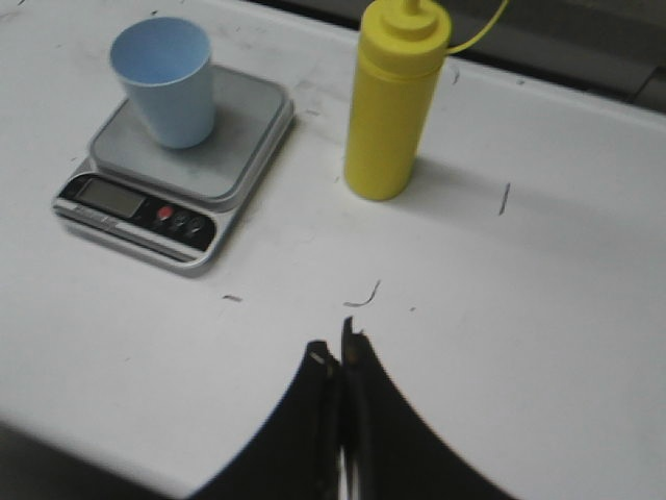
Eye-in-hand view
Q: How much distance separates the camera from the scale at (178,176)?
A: 43.6 cm.
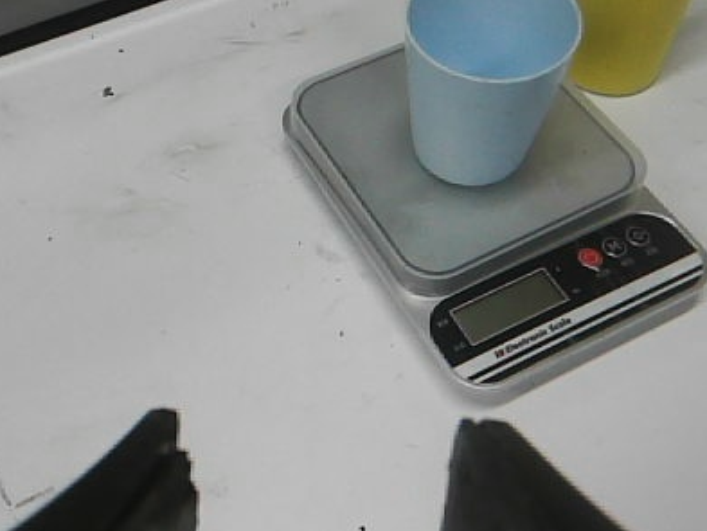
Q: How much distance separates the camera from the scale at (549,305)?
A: 41.8 cm.
